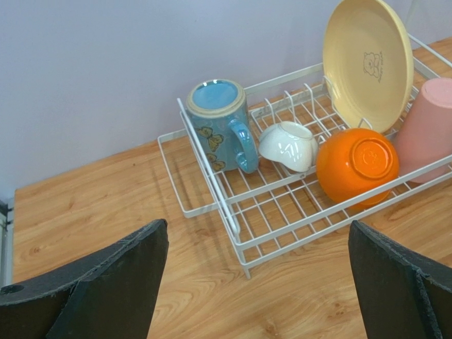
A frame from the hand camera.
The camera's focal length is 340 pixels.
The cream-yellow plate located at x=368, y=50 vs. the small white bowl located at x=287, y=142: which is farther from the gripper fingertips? cream-yellow plate
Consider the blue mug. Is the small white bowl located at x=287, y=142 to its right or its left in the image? right
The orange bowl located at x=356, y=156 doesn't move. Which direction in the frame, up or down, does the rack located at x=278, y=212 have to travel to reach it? up
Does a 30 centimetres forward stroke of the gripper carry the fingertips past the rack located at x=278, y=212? yep
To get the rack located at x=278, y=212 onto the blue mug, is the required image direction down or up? up
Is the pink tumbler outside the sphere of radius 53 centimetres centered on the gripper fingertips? nope
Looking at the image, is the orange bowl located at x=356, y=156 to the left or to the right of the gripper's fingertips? right
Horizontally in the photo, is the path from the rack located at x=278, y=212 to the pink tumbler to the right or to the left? right
